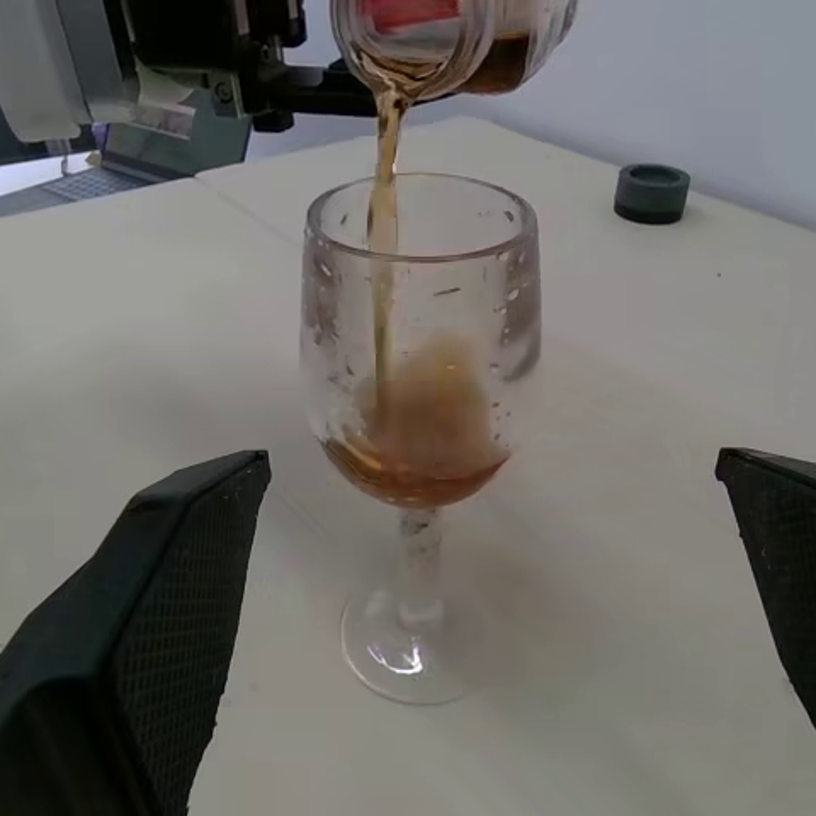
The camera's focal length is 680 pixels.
<question>Width across the small dark cap, please.</question>
<answer>65 millimetres, roughly.</answer>
<question>which of the drink and the small dark cap does the camera see from farther away</question>
<answer>The small dark cap is further.</answer>
